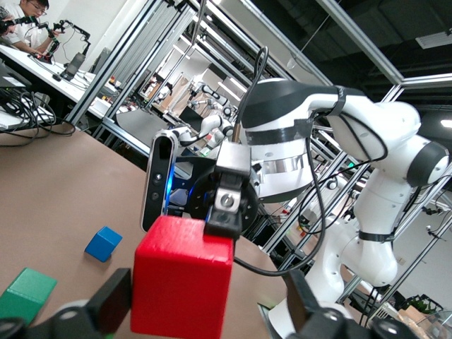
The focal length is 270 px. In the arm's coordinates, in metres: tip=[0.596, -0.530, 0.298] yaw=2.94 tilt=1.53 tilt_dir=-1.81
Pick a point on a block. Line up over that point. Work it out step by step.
Block: pixel (182, 277)
Where the gripper would land: (211, 276)
Offset right in the image: about -0.017 m
Offset up in the image: about -0.020 m
Image right, in the arm's axes = (cos(yaw), sin(yaw)) = (cos(2.94), sin(2.94)) = (-0.980, 0.200)
Image up, in the arm's axes = (-sin(yaw), cos(yaw)) = (-0.200, -0.980)
Move = offset right * image right + offset up * image up = -0.017 * (-0.980, 0.200) + (-0.020) * (-0.200, -0.980) = (0.021, 0.016) m
Goal = tip + move = (0.596, -0.530) + (0.021, 0.016) = (0.617, -0.514) m
Distance to move = sqrt(0.021^2 + 0.016^2) = 0.026 m
Already lined up (within 0.02 m)? 0.026 >= 0.02, so no
